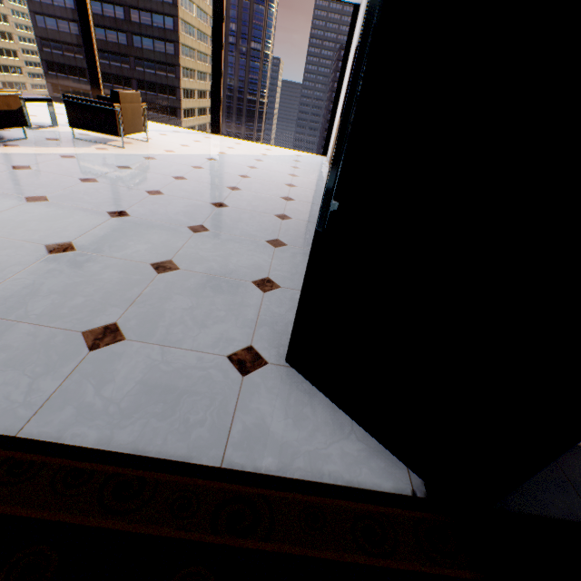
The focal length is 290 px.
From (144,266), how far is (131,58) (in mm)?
73267

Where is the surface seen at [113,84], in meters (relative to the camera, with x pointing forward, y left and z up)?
(56.50, 34.52, 39.99)

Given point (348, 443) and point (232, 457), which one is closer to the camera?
point (232, 457)

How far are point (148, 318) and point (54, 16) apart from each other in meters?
80.8

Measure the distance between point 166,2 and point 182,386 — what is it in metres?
72.2

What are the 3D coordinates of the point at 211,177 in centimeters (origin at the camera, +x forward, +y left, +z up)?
(427, 116, 166)

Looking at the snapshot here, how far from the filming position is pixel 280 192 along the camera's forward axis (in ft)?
13.9

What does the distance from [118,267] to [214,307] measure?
786 millimetres

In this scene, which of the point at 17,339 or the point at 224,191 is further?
the point at 224,191

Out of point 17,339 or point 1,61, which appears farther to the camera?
point 1,61

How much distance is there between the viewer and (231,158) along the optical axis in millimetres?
5582

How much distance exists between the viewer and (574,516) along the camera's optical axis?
1.16m

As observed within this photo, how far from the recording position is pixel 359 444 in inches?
49.3

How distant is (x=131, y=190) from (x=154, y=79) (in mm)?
69721

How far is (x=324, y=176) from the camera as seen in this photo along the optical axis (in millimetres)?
5668

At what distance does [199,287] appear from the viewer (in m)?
1.99

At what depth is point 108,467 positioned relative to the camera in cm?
102

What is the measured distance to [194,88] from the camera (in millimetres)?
62594

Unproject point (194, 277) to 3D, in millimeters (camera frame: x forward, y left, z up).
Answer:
(2080, 686, 94)

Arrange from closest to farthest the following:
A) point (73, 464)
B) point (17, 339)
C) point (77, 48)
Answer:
1. point (73, 464)
2. point (17, 339)
3. point (77, 48)

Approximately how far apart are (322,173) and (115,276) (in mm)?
4875

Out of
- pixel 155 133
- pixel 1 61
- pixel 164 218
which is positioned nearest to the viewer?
pixel 164 218

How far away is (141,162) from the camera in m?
4.27
